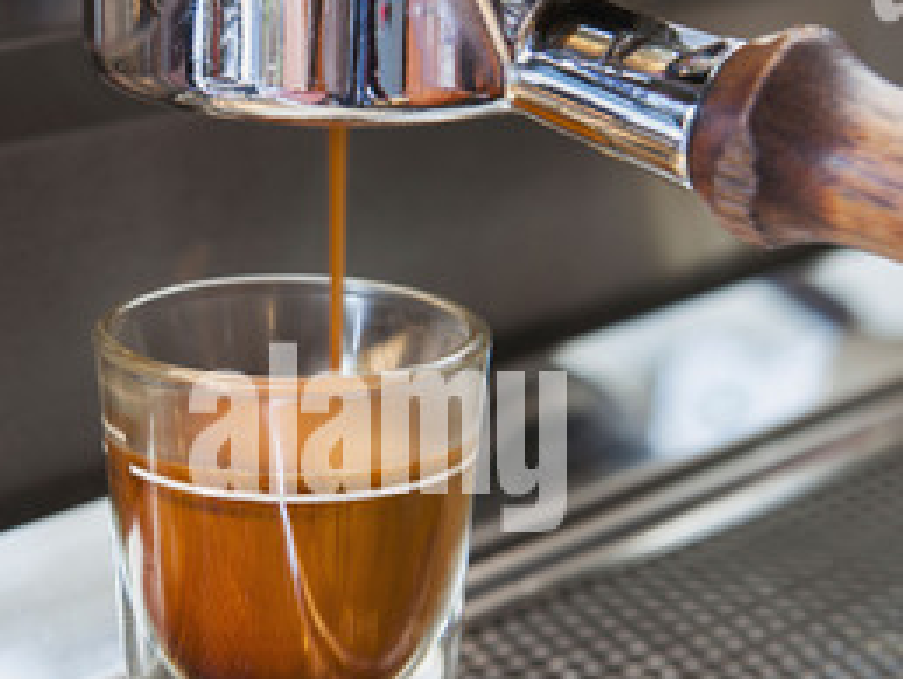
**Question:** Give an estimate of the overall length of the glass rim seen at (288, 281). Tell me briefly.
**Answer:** About 49mm, I think.

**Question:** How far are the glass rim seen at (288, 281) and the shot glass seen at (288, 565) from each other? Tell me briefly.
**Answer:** Just about 46mm.

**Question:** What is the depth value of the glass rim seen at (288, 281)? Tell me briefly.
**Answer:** I'd estimate 481mm.

